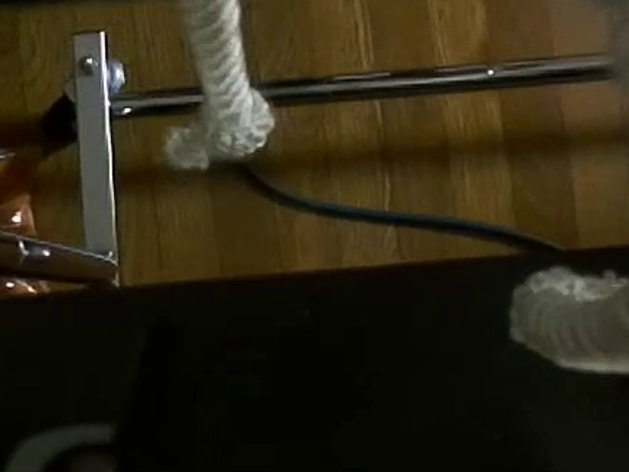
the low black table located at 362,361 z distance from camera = 0.483 metres
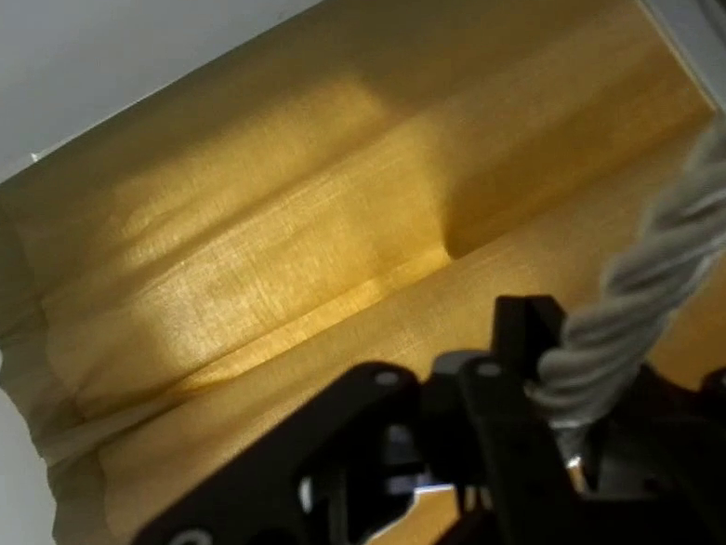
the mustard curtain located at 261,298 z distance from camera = 0.955 metres
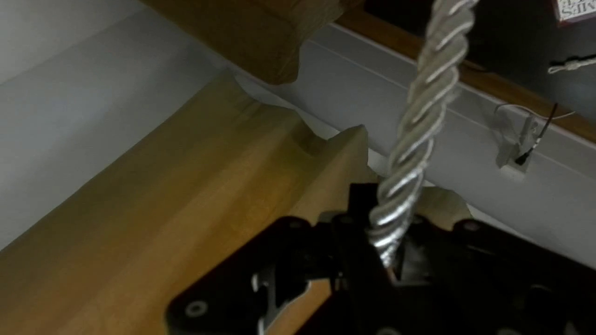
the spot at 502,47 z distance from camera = 0.831 metres
